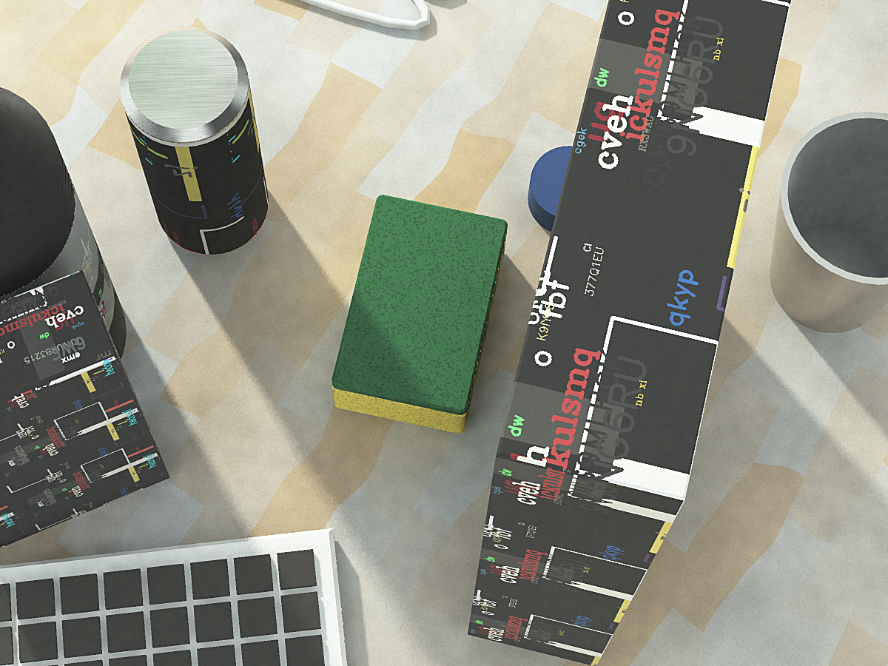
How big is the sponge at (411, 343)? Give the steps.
Real size ~ 10.0 cm
Edge pixels: (395, 419), (442, 206)
Apparent size = sqrt((442 - 395)**2 + (419 - 206)**2) = 218 px
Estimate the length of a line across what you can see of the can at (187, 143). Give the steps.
Real size ~ 5.1 cm
Edge pixels: (140, 158), (255, 123)
Apparent size = sqrt((255 - 140)**2 + (158 - 123)**2) = 120 px
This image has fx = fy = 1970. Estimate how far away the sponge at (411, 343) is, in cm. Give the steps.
Distance = focal length * real size / apparent size = 1970 * 10.0 / 218 = 90.4 cm
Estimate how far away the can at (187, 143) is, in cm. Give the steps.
Distance = focal length * real size / apparent size = 1970 * 5.1 / 120 = 83.7 cm
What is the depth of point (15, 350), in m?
0.73
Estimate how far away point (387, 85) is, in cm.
95.9
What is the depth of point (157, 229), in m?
0.93
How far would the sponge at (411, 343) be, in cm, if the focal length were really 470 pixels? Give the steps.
Distance = focal length * real size / apparent size = 470 * 10.0 / 218 = 21.6 cm
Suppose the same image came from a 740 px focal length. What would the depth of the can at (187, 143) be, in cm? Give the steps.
Distance = focal length * real size / apparent size = 740 * 5.1 / 120 = 31.4 cm
